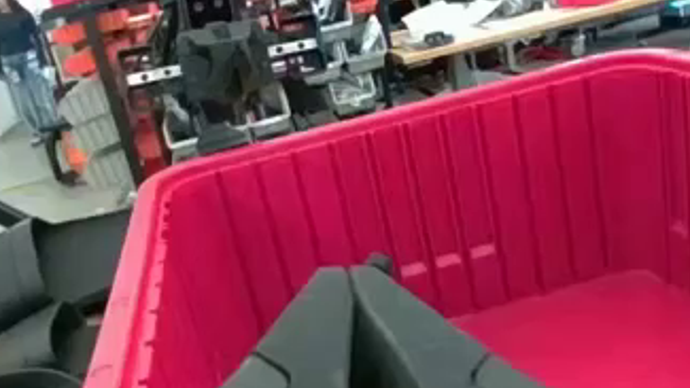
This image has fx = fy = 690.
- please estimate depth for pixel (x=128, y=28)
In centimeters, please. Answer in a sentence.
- Seen from the camera, pixel (x=128, y=28) lies at a depth of 248.2 centimeters.
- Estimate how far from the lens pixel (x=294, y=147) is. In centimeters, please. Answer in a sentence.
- From the viewpoint of this photo, pixel (x=294, y=147) is 55.4 centimeters away.
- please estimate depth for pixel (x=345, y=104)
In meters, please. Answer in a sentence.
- From where the picture was taken, pixel (x=345, y=104) is about 2.373 meters away.
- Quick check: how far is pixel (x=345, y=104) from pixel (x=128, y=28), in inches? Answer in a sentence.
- The estimated distance from pixel (x=128, y=28) to pixel (x=345, y=104) is 34.1 inches.
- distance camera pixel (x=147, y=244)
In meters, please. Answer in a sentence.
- The z-distance from the camera to pixel (x=147, y=244) is 0.414 meters.
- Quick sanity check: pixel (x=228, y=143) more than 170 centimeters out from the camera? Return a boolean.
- false
